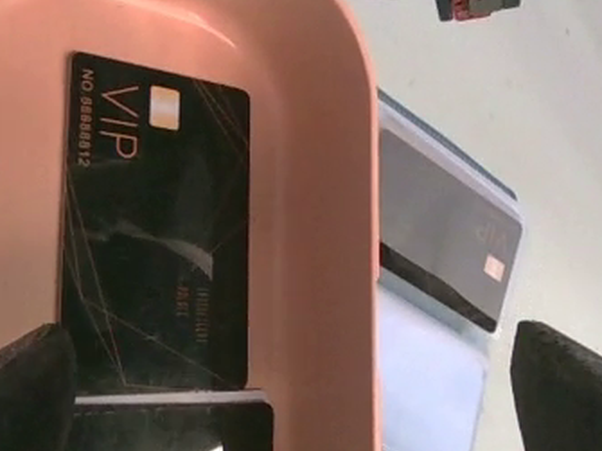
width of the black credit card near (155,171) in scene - 1.9in
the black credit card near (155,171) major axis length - 3.3in
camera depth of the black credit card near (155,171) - 7.9in
